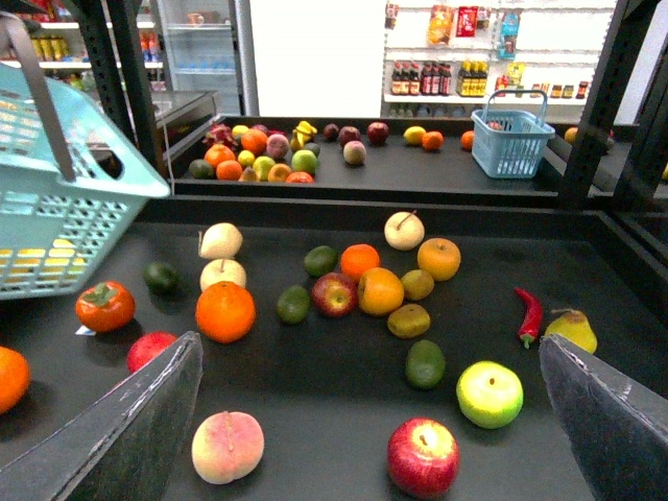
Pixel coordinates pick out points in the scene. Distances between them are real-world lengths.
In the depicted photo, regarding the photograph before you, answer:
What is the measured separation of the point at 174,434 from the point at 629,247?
991mm

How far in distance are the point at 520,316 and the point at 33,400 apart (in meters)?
0.797

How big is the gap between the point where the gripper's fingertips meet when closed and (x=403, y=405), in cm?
53.3

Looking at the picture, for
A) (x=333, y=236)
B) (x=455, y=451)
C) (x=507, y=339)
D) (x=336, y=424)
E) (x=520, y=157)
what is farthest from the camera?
(x=520, y=157)

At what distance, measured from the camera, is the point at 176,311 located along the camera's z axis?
77.2 centimetres

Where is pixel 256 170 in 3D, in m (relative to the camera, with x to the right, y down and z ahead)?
(-0.246, -0.267, 1.309)

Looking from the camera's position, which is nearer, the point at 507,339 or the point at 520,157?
the point at 507,339

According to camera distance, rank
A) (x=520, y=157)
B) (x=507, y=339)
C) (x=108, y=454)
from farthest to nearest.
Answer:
(x=520, y=157) → (x=507, y=339) → (x=108, y=454)

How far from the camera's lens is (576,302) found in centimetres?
79.1

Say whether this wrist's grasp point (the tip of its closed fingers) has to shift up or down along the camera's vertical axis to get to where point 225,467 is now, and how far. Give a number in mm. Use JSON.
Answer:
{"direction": "down", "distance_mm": 214}

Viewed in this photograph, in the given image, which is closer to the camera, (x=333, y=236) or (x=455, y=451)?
(x=455, y=451)

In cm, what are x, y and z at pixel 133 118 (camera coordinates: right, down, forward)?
(-49.8, -34.0, 102.2)

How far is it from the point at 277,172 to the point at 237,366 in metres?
0.747

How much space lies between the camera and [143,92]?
0.984 metres

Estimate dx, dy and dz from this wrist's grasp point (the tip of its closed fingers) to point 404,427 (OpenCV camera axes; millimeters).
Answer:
(76, 183, 394)

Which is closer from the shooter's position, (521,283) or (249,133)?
(521,283)

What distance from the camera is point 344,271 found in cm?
84.6

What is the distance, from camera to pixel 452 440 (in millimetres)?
479

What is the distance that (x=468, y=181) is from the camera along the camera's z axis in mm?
1338

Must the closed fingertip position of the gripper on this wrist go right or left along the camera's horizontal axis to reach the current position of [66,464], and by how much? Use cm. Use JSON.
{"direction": "left", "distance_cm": 4.7}

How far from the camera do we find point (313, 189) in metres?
1.101

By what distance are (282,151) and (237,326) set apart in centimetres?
95.4

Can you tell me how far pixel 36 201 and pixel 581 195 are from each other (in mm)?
1086

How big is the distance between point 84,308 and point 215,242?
0.278 metres

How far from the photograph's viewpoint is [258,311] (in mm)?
769

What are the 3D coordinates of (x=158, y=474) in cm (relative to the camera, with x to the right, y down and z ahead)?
(-3.5, 4.3, 8.1)

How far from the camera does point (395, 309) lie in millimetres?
753
